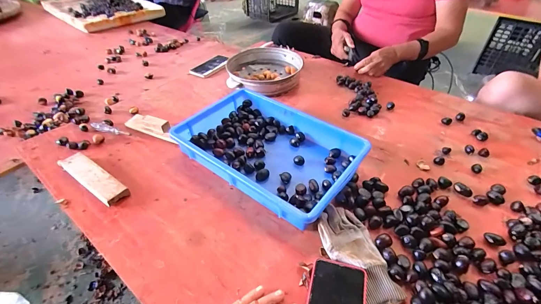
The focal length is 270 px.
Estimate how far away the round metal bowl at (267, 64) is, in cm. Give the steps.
Edge pixels: (225, 66), (303, 66)
Actual size ≈ 26.1 cm
Size in pixels = 303 - 225 = 78 px
Distance from the camera = focal length * actual size / size in pixels = 270 * 26.1 / 78 = 90.3 cm
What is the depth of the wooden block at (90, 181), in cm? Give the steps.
Edge pixels: (68, 157), (119, 199)
Actual size ≈ 13.8 cm
Size in pixels = sqrt((119 - 68)^2 + (199 - 157)^2) = 66 px
Distance from the camera = focal length * actual size / size in pixels = 270 * 13.8 / 66 = 56.5 cm
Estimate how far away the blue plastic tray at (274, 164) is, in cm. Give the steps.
Edge pixels: (174, 126), (316, 221)
Actual size ≈ 37.8 cm
Size in pixels = sqrt((316 - 174)^2 + (221 - 126)^2) = 171 px
Distance from the camera = focal length * actual size / size in pixels = 270 * 37.8 / 171 = 59.7 cm
